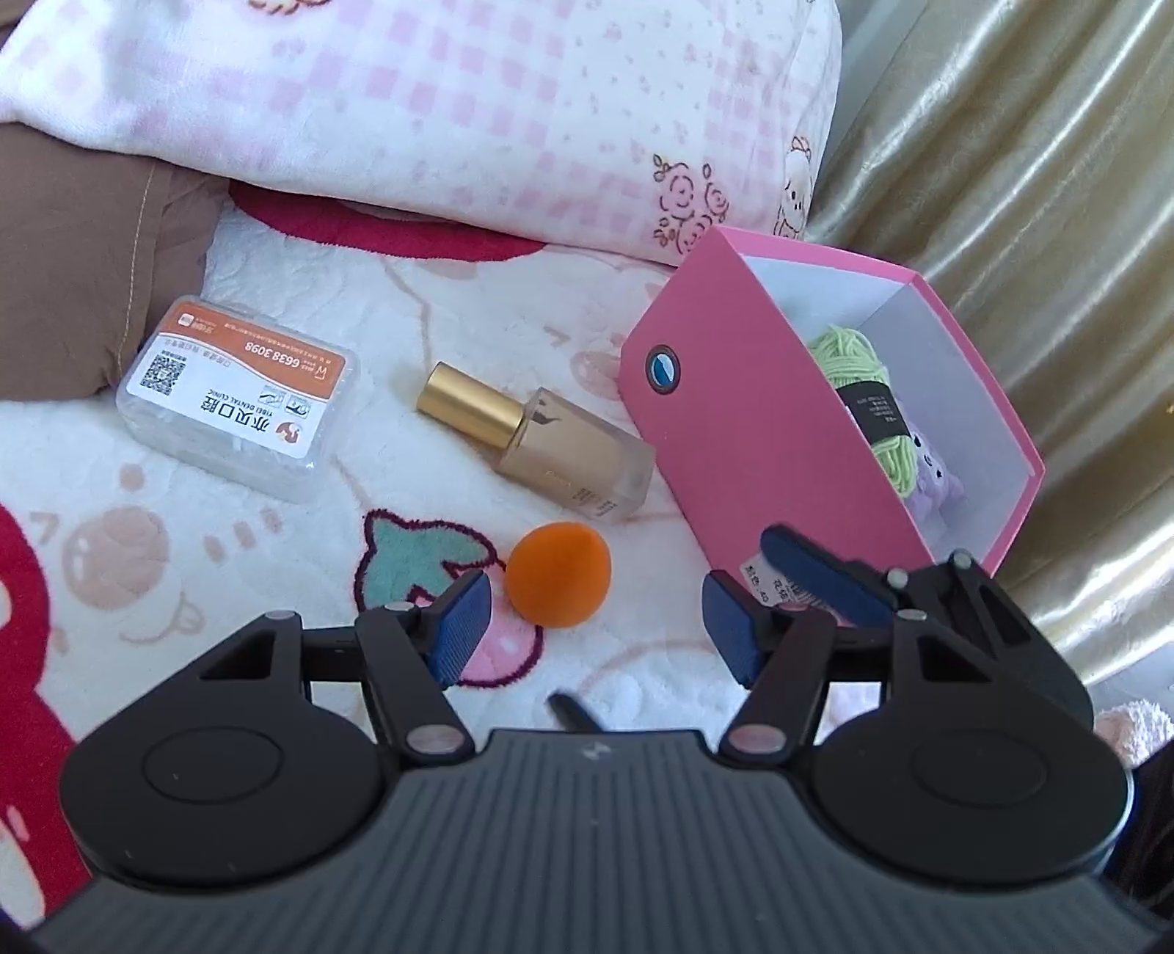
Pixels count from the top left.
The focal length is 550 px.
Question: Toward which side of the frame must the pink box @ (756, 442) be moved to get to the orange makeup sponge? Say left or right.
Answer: Left

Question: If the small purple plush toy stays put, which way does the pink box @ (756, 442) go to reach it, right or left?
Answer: Right

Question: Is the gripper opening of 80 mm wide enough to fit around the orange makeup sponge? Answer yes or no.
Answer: Yes

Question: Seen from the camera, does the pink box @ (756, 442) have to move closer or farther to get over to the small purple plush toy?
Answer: Farther

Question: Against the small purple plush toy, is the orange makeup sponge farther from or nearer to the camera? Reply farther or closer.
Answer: Closer

